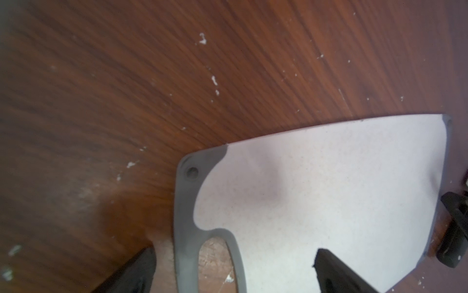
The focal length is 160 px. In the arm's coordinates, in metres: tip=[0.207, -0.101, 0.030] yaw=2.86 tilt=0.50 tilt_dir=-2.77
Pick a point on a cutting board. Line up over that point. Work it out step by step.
Cutting board: pixel (328, 190)
Where the gripper would land: (224, 232)
Gap right in the image ~ 0.096 m
Gap up in the image ~ 0.014 m
Image right, in the arm's axes = (cos(yaw), sin(yaw)) = (cos(2.86), sin(2.86)) = (-0.961, 0.278)
Image up, in the arm's axes = (-sin(yaw), cos(yaw)) = (-0.278, -0.961)
Move = gap right * image right + gap up * image up = 0.096 * (-0.961, 0.278) + 0.014 * (-0.278, -0.961) = (-0.096, 0.013) m
Target = tip + move = (0.207, -0.101) + (-0.096, 0.013) = (0.111, -0.088) m
Length of the move = sqrt((-0.096)**2 + 0.013**2) = 0.097 m
Lined up before the move (within 0.02 m)? 0.097 >= 0.02, so no
